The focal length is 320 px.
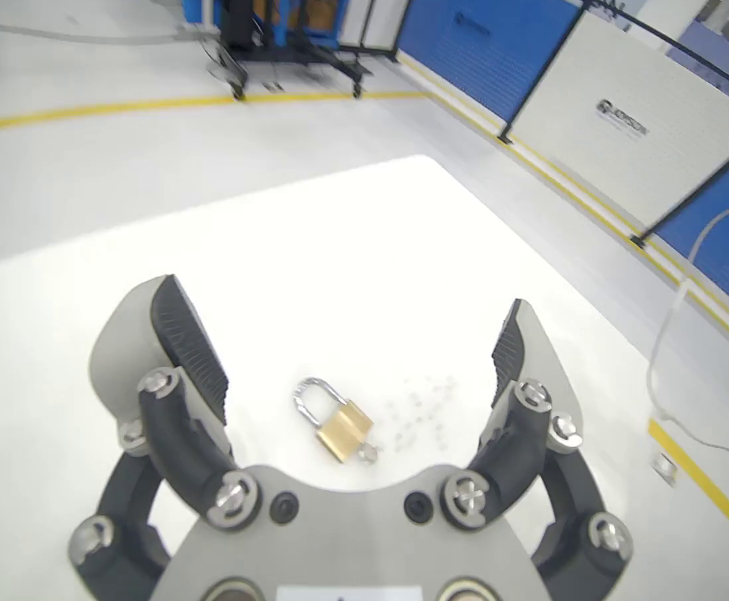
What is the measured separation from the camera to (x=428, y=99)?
2790 mm

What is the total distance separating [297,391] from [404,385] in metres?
0.113

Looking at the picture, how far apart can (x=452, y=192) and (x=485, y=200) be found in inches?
63.11

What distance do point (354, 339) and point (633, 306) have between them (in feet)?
7.495

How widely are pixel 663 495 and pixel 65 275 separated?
28.90 inches

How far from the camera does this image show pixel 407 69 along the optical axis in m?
3.053

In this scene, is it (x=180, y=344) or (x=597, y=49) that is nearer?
(x=180, y=344)

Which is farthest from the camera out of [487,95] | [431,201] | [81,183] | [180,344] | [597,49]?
[487,95]

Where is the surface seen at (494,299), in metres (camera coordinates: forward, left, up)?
(0.472, -0.193, 0.001)

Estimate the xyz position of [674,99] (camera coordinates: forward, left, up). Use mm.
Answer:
(1883, -2043, 1312)

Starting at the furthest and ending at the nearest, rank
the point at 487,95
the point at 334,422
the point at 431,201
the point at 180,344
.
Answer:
the point at 487,95, the point at 431,201, the point at 334,422, the point at 180,344

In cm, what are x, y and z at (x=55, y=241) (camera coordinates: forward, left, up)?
(100.0, 104.8, 19.6)

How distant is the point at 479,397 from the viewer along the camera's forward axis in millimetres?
366

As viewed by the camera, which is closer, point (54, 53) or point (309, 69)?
point (54, 53)

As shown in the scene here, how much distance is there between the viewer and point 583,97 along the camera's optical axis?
2.236 metres

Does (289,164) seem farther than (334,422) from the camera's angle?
Yes

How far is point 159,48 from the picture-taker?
1908 mm

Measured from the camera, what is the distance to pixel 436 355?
37.8 centimetres

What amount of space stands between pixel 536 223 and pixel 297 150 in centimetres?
158.7

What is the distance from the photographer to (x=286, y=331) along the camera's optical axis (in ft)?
1.076

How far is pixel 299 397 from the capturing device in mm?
295

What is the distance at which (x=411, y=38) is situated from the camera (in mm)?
2896

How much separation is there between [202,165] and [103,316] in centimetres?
141.9
